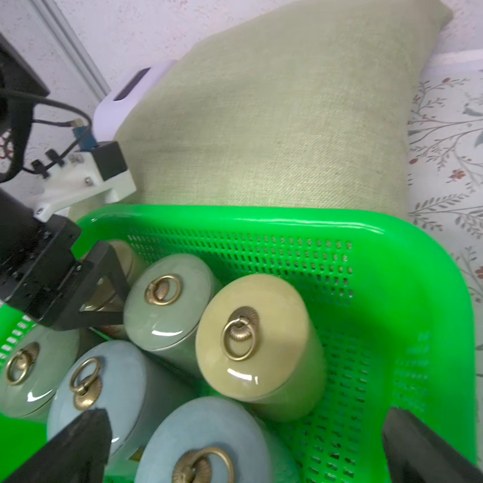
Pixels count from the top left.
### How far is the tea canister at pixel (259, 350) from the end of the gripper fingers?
Approx. 8.0 cm.

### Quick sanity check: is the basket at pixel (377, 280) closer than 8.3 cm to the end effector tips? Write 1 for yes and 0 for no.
0

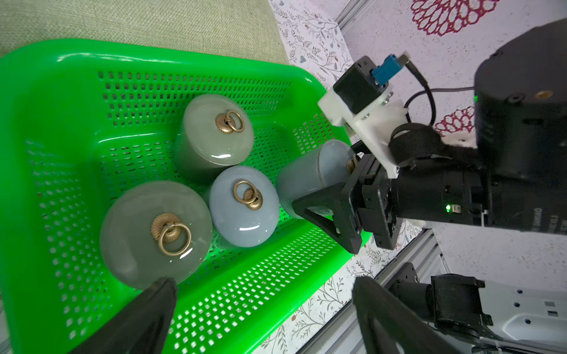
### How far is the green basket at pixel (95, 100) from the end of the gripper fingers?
Approx. 22.2 cm.

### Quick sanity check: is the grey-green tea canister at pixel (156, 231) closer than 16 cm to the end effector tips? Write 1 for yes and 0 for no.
1

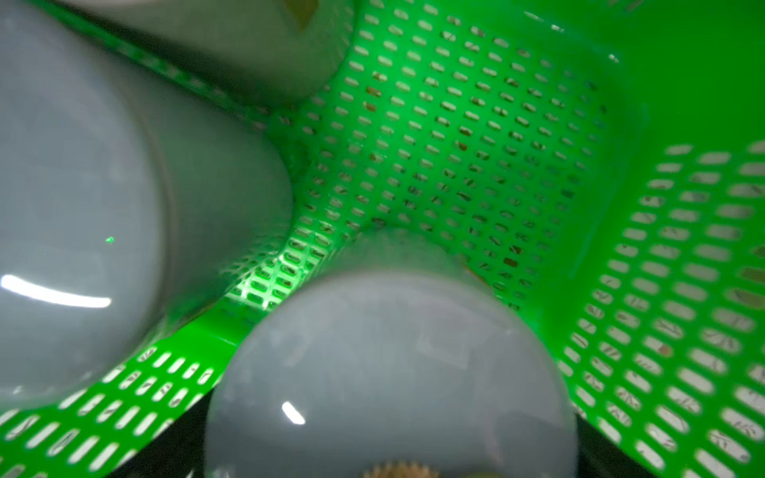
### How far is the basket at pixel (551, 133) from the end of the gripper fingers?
Approx. 13.2 cm.

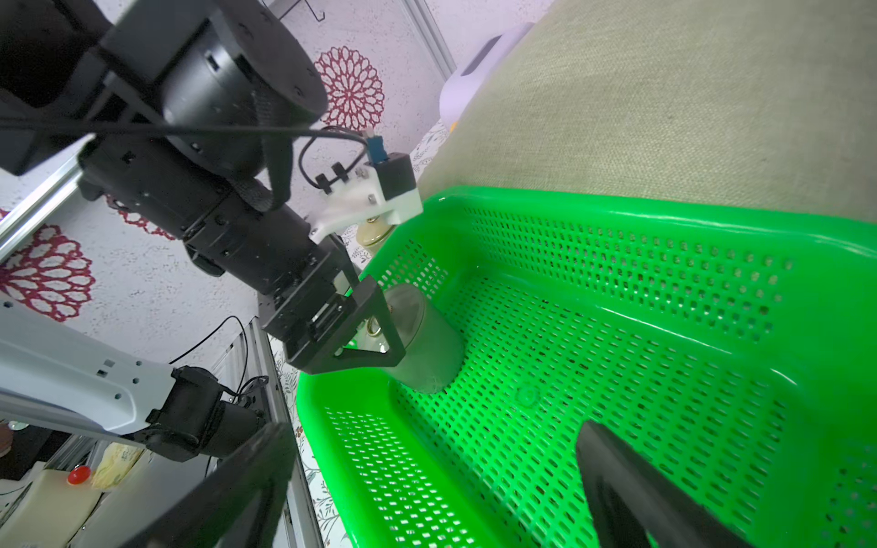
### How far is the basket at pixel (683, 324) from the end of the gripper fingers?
Approx. 22.3 cm.

